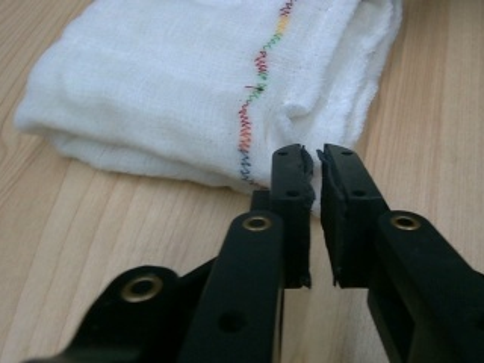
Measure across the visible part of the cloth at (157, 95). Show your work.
Actual span ≈ 14.4 cm
Edges: (26, 95), (374, 95)
Span in pixels = 374 - 26 = 348 px
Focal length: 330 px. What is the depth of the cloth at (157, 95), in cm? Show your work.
Distance from the camera = focal length * actual span / span in pixels = 330 * 14.4 / 348 = 13.7 cm
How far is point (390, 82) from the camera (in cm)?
16.5
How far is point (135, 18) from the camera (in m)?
0.143
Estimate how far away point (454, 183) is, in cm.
14.0
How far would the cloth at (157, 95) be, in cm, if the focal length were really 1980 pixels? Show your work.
Distance from the camera = focal length * actual span / span in pixels = 1980 * 14.4 / 348 = 81.9 cm
